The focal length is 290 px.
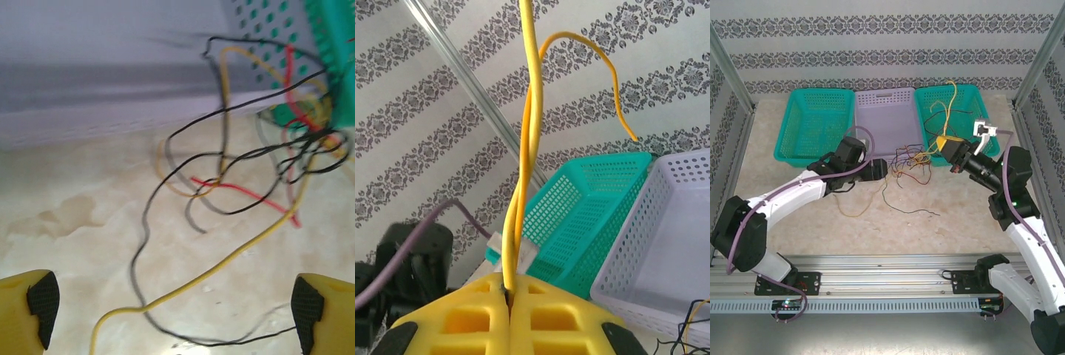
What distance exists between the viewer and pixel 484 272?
2.615ft

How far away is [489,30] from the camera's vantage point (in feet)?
2.399

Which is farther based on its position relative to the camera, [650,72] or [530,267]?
[530,267]

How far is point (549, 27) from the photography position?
0.628 m

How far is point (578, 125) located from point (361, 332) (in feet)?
2.148

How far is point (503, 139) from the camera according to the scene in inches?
38.25

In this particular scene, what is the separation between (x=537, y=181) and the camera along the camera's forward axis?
3.412 feet

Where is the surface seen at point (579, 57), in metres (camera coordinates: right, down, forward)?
(0.100, -0.258, 0.638)

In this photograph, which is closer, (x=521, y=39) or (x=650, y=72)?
(x=650, y=72)

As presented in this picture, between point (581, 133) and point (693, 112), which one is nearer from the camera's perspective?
point (693, 112)

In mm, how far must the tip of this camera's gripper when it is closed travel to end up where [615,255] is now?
421

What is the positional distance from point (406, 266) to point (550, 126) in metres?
0.657

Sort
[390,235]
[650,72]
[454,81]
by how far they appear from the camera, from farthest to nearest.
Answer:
1. [454,81]
2. [650,72]
3. [390,235]

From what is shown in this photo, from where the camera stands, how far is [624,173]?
676 millimetres

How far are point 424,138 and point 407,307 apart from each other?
62.8cm

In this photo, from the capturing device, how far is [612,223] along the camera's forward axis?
525 millimetres

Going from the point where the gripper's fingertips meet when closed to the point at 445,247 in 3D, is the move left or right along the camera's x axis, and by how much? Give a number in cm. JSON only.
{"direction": "left", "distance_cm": 7.7}

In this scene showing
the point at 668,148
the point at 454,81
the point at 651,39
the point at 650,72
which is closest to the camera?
the point at 651,39

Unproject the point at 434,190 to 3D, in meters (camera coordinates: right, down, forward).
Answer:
(-0.285, 0.038, 0.832)

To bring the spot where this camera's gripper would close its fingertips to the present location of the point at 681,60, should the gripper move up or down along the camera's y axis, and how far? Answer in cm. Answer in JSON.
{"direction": "up", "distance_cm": 23.8}

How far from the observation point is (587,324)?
0.064m

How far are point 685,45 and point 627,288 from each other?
1.358ft

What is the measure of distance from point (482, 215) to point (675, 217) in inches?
22.00

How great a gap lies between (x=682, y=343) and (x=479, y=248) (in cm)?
63.9

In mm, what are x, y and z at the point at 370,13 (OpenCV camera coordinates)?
(-431, -436, 738)

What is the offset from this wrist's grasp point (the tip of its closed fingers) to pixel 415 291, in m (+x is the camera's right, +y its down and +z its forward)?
(-0.103, 0.070, 0.170)

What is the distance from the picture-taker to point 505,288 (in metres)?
0.080
